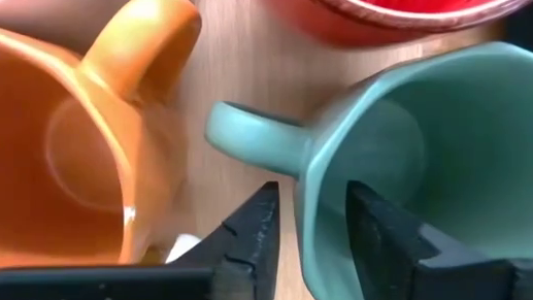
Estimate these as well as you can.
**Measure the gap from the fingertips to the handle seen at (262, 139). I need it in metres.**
0.030m

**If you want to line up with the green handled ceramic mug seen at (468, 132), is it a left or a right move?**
Right

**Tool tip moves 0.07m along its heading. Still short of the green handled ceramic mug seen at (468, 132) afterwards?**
No

